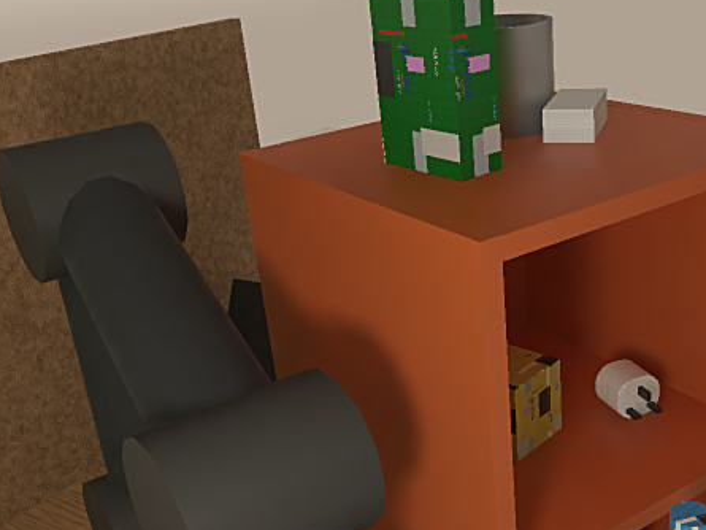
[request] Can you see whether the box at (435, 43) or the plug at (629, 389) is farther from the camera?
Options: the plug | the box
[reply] the plug
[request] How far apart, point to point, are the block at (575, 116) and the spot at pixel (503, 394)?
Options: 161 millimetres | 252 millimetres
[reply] 252 millimetres
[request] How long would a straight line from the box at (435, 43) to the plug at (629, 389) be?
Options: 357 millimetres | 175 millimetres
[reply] 357 millimetres
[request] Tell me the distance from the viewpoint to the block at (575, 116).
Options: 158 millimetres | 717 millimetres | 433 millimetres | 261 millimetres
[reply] 717 millimetres
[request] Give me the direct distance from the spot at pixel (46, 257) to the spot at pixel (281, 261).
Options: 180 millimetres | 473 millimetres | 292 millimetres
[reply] 180 millimetres
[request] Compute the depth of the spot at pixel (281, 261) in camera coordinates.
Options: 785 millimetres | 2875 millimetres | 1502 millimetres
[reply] 785 millimetres
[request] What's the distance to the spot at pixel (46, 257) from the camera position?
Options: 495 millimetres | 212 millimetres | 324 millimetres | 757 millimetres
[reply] 757 millimetres
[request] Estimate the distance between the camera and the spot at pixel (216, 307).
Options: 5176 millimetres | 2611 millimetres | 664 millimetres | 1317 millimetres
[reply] 664 millimetres
